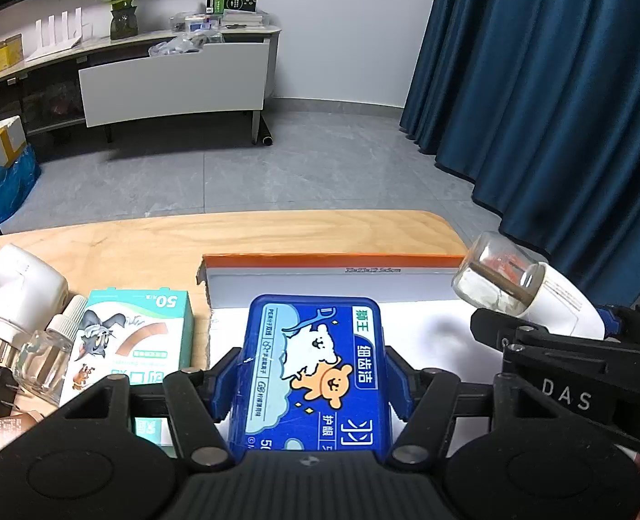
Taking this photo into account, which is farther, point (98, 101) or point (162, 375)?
point (98, 101)

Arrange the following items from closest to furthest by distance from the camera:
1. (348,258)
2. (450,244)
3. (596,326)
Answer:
(596,326) → (348,258) → (450,244)

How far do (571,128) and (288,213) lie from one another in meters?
0.95

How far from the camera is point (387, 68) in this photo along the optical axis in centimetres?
144.4

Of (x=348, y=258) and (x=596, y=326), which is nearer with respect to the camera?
(x=596, y=326)

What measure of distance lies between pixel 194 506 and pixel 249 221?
0.917ft

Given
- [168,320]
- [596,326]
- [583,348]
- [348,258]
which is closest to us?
[583,348]

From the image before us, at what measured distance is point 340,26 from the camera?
1255 millimetres

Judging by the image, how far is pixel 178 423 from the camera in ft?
0.23

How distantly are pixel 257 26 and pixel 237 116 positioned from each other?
47.8 centimetres

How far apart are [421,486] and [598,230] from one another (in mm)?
1070

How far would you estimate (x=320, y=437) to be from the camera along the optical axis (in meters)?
0.11

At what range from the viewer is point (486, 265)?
0.15 metres

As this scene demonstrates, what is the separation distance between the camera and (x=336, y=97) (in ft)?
5.02

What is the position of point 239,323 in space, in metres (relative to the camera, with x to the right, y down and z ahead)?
(-0.054, 0.043, 0.222)

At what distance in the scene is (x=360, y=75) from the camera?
1461mm

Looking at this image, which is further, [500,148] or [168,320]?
[500,148]

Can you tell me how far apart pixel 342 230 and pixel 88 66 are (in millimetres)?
1116

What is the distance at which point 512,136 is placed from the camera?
982mm

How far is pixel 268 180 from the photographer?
1078 mm

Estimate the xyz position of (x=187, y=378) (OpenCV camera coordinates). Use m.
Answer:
(-0.040, 0.036, 0.094)

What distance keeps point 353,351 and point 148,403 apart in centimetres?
7.9

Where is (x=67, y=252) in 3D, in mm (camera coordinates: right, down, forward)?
(-227, -10, 246)
